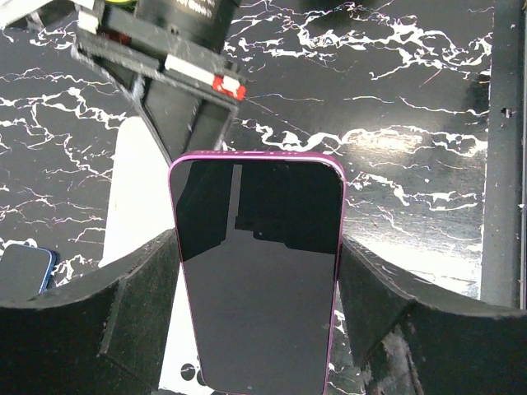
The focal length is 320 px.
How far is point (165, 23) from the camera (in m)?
0.181
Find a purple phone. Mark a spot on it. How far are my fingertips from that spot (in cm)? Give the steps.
Where the fingertips would meet: pixel (260, 242), depth ~ 14.9 cm
Purple phone: pixel (257, 296), depth ~ 14.4 cm
Ahead = object depth - fingertip depth = 14.4 - 14.9 = -0.5 cm
Right of the fingertips ~ -0.1 cm
Down from the fingertips ~ 2.4 cm
Straight-line distance = sqrt(ahead**2 + right**2 + down**2) = sqrt((-0.5)**2 + (-0.1)**2 + 2.4**2) = 2.5 cm
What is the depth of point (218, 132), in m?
0.221
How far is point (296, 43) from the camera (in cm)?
39.6
